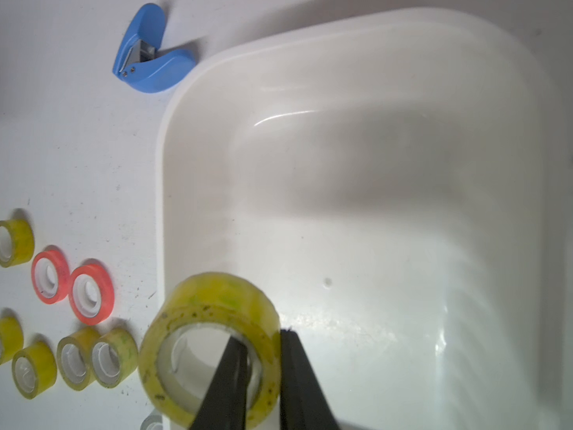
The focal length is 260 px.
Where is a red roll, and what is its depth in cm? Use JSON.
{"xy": [91, 297], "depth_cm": 26.4}
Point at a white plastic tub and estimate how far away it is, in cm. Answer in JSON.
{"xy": [360, 149], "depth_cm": 16.2}
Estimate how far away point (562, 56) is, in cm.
13.0
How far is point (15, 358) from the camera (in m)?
0.287
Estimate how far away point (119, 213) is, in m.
0.244
